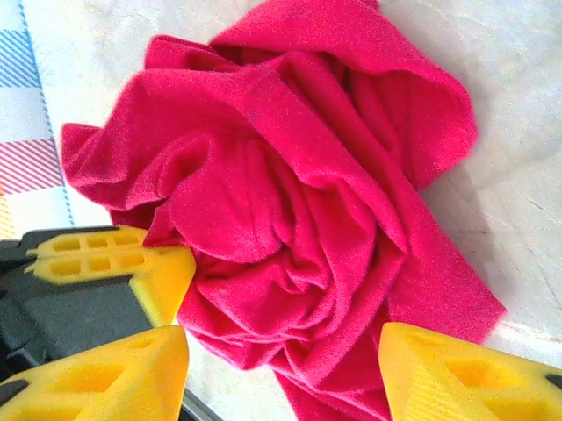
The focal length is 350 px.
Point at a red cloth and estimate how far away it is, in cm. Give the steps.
Location: (274, 149)
Endpoints: (183, 302), (452, 77)
Apparent span = √((452 − 183)² + (302 − 77)²) = 351 px
Physical span ≈ 15.9 cm
Depth = focal length × physical span / apparent span = 350 × 15.9 / 351 = 15.9 cm
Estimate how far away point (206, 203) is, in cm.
14.9
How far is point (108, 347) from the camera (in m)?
0.076
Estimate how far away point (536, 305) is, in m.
0.150
